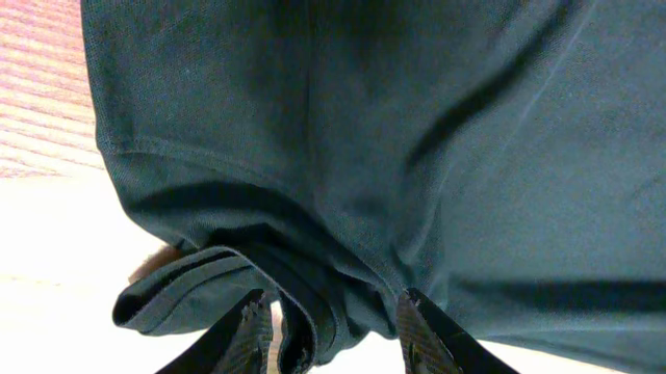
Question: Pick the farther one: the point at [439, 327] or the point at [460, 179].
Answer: Looks like the point at [460, 179].

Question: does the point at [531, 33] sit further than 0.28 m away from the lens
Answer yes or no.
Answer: No.

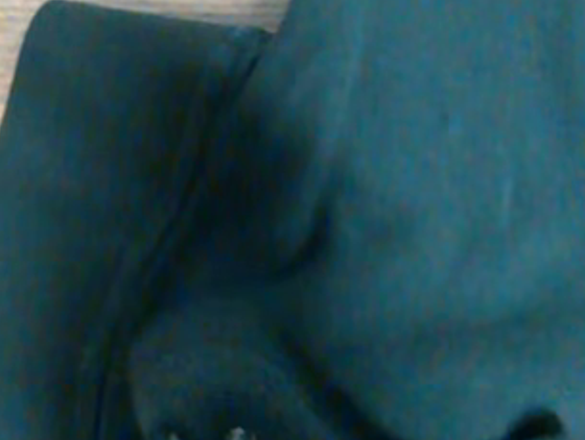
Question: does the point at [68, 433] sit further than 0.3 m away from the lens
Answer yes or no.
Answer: No.

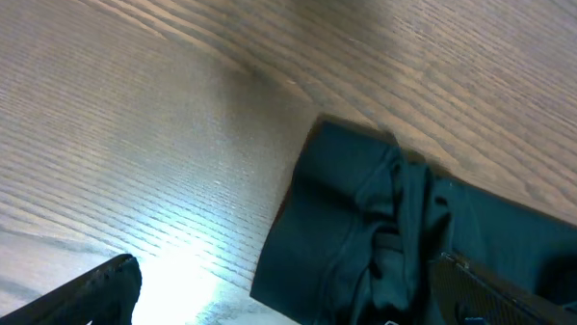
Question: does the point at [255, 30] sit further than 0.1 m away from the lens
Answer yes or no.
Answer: Yes.

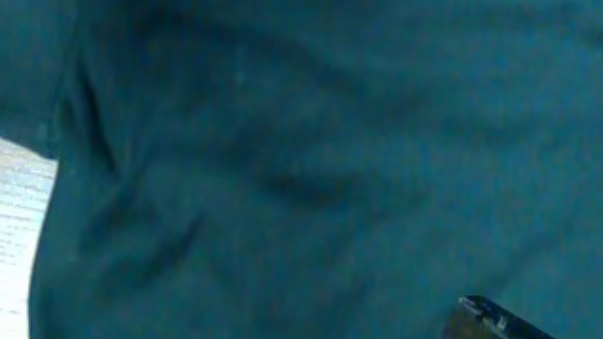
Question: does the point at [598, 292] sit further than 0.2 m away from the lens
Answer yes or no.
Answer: Yes.

